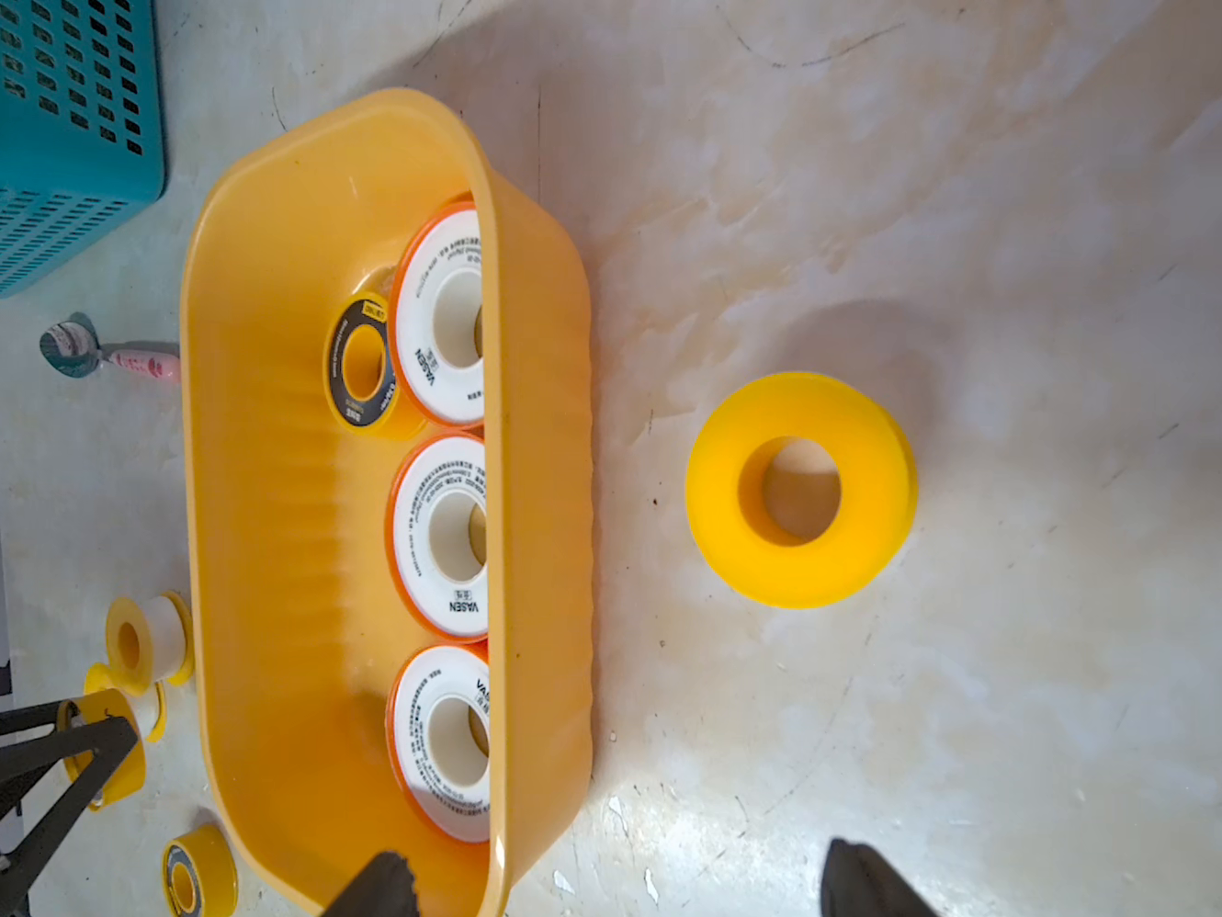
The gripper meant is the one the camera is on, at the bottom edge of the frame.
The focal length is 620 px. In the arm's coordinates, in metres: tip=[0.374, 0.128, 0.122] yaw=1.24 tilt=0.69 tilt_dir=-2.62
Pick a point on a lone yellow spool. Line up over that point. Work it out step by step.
Lone yellow spool: pixel (800, 491)
Where the gripper would land: (817, 706)
Error right in the picture ≈ -0.005 m
Error up in the picture ≈ 0.062 m
Picture right, in the arm's axes = (cos(yaw), sin(yaw)) = (cos(1.24), sin(1.24)) = (0.325, 0.946)
Picture up, in the arm's axes = (-sin(yaw), cos(yaw)) = (-0.946, 0.325)
Move = error right · picture right + error up · picture up = -0.005 · (0.325, 0.946) + 0.062 · (-0.946, 0.325) = (-0.060, 0.015) m
Target = tip + move = (0.374, 0.128) + (-0.060, 0.015) = (0.314, 0.143) m
Length of the move = √((-0.060)² + 0.015²) = 0.062 m
Lined up already (within 0.02 m)? 0.062 ≥ 0.02, so no
